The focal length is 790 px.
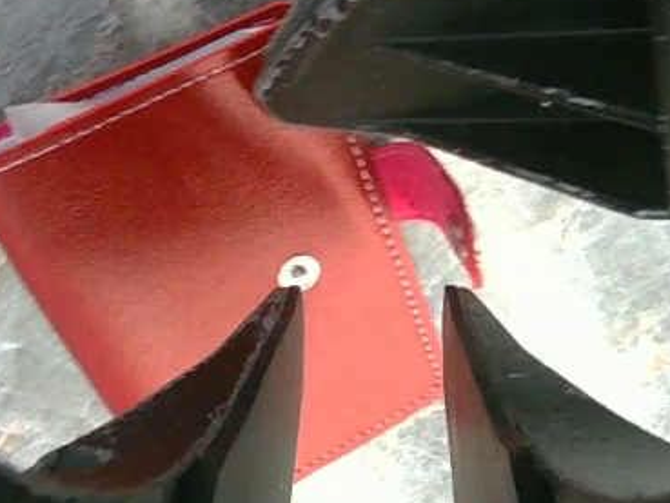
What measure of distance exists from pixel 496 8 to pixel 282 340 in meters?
0.06

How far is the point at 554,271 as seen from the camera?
0.734 ft

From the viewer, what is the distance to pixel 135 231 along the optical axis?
160mm

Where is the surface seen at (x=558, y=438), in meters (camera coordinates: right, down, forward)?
(0.023, 0.019, 0.080)

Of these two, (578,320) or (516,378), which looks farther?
(578,320)

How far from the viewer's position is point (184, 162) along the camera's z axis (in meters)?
0.16

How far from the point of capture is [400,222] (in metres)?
0.20

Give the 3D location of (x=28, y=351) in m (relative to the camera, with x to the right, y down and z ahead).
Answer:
(-0.069, 0.022, 0.184)

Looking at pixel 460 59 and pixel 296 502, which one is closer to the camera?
pixel 460 59

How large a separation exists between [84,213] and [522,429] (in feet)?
0.34

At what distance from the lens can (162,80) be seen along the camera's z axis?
14.9 centimetres

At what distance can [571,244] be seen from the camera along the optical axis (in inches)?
8.70

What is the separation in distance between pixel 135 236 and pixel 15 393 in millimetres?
56

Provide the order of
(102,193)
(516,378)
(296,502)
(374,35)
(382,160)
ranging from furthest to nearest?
(296,502) → (382,160) → (102,193) → (374,35) → (516,378)

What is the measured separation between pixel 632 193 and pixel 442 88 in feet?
0.12

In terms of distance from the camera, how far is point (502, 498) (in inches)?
3.04

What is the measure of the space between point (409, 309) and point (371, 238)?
0.080 ft

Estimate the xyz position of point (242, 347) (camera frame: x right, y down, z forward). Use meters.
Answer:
(-0.013, 0.013, 0.113)

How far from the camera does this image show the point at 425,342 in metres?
0.20

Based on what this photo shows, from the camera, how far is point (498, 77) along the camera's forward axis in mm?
112

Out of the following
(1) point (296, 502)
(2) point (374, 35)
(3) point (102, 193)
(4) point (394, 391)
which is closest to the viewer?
(2) point (374, 35)

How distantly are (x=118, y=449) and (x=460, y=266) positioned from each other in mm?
144

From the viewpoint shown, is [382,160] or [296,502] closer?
[382,160]
